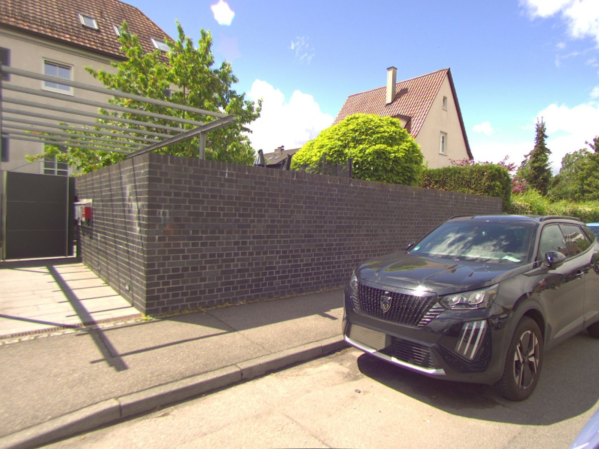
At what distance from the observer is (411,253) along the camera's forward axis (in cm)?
409

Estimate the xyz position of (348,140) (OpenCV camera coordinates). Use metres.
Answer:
(1.29, -2.11, 9.66)

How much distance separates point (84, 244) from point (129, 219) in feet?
12.4

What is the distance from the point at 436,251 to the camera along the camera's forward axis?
4.05 metres

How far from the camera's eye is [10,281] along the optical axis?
21.0 ft

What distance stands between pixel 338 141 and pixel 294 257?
14.2ft

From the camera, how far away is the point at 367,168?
30.0 ft

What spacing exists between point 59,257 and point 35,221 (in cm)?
93

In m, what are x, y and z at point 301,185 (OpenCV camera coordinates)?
(0.04, -0.63, 6.16)

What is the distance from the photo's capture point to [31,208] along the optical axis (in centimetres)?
864

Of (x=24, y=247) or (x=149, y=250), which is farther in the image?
(x=24, y=247)

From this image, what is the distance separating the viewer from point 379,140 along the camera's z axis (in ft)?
30.7

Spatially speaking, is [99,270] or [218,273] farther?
[99,270]

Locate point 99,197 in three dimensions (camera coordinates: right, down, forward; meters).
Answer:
(-3.74, -0.48, 7.14)

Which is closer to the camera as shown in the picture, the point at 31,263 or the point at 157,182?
the point at 157,182

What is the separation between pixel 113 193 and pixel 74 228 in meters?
3.99

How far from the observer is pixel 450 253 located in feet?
12.9

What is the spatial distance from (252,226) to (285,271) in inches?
36.9

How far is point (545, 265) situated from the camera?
3470 millimetres

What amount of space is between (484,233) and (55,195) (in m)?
9.18

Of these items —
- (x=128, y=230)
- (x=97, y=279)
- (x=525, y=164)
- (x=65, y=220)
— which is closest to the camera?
(x=128, y=230)

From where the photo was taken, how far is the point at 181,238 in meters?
4.96

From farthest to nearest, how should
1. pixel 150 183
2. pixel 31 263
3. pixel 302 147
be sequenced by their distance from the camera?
pixel 302 147 → pixel 31 263 → pixel 150 183
